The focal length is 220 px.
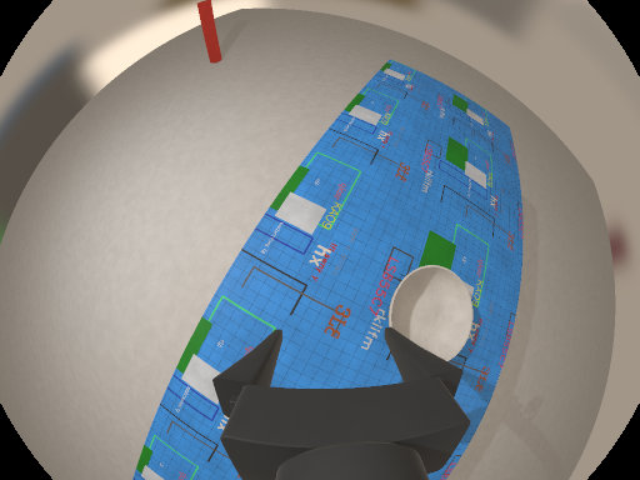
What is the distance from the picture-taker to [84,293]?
0.844 metres

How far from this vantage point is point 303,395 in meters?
0.074

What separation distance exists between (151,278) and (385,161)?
1.215m

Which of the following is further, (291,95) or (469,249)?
(291,95)

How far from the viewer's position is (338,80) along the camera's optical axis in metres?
1.632

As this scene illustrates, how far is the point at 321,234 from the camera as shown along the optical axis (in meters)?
0.356

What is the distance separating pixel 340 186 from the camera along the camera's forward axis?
39.0 cm

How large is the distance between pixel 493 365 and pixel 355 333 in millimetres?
300

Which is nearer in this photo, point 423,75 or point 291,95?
point 423,75

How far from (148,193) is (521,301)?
8.531 feet

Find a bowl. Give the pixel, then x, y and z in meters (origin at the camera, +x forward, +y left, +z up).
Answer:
[433,310], at (0.320, -0.185, -0.115)

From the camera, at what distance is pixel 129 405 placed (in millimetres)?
667

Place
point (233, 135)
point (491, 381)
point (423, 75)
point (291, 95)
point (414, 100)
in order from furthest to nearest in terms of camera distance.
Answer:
1. point (291, 95)
2. point (233, 135)
3. point (423, 75)
4. point (414, 100)
5. point (491, 381)

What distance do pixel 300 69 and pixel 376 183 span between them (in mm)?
1995

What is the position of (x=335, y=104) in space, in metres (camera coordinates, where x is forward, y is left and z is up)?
(1.488, -0.119, 1.036)

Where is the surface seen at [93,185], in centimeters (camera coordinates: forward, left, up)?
(111.2, 186.1, 44.6)

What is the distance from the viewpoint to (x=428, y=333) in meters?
0.307

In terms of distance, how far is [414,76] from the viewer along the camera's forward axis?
0.591 m
